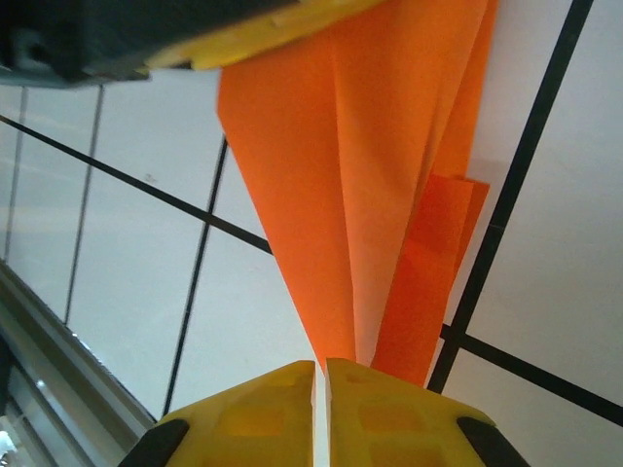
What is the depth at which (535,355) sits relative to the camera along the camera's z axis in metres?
0.09

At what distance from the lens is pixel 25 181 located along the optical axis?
0.25 m

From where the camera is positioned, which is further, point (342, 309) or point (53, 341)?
point (53, 341)

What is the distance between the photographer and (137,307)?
182 millimetres

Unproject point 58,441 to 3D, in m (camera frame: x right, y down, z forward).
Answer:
(-0.154, 0.124, 0.232)

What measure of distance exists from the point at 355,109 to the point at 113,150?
143mm

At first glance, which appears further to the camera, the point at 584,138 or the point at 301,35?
the point at 301,35

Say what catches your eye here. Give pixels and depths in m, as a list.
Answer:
- plane (322, 146): 0.119 m

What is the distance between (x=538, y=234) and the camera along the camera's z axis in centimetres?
8.8

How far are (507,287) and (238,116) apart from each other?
0.10 metres

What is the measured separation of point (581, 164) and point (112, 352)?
21.0 cm

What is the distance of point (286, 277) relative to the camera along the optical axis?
0.426ft

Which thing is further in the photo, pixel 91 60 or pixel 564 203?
pixel 564 203

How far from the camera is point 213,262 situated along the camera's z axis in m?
0.15

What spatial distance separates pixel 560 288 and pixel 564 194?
2.1cm

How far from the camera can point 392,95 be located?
96mm

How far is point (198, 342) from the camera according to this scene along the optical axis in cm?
15.7

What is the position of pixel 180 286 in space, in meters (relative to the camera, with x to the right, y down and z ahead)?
(-0.055, 0.021, 0.163)
